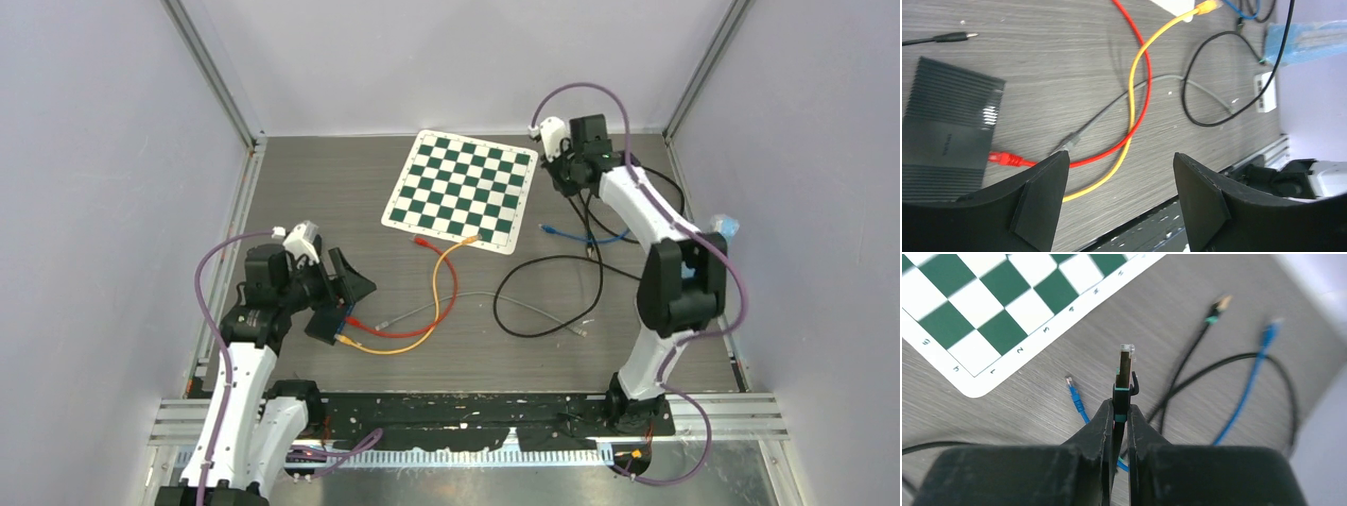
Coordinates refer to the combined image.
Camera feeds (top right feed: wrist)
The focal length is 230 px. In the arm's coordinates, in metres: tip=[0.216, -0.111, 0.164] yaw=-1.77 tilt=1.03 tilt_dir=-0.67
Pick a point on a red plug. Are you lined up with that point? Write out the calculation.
Red plug: pixel (1004, 158)
Where the gripper would land if lowered vertically: (1044, 141)
Gap right in the image: about -0.046 m
Gap up in the image: about -0.015 m
Image right, in the arm's axes = (cos(yaw), sin(yaw)) = (cos(-1.77), sin(-1.77)) = (-0.198, -0.980)
Image up, in the arm's axes = (-sin(yaw), cos(yaw)) = (0.980, -0.198)
Move = gap right * image right + gap up * image up = -0.046 * (-0.198, -0.980) + (-0.015) * (0.980, -0.198) = (-0.006, 0.048) m
Goal = tip + move = (0.216, -0.111) + (-0.006, 0.048) = (0.210, -0.063) m
Length of the move = sqrt((-0.006)^2 + 0.048^2) = 0.048 m
Lined up (within 0.02 m)? 0.048 >= 0.02, so no
